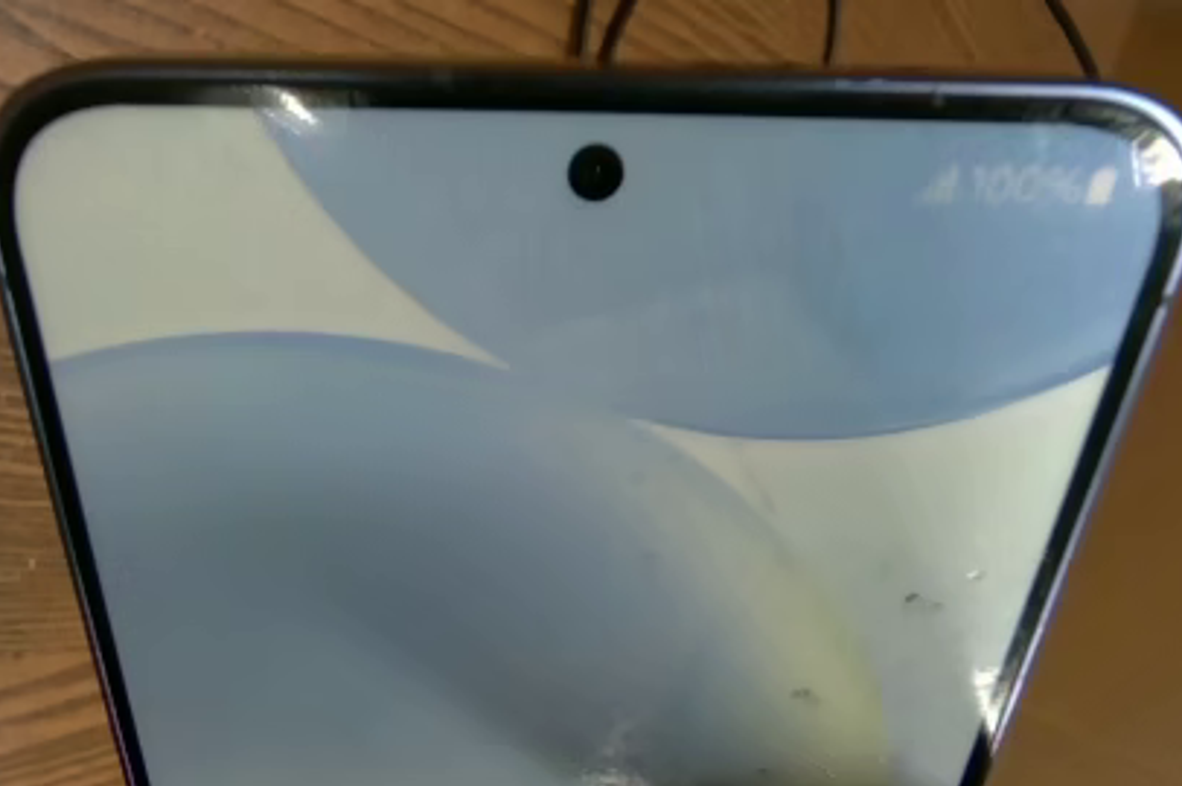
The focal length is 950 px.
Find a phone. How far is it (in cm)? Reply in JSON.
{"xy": [583, 382], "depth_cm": 6.4}
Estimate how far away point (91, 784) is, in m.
0.30
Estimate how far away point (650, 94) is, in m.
0.06
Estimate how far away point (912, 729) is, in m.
0.08
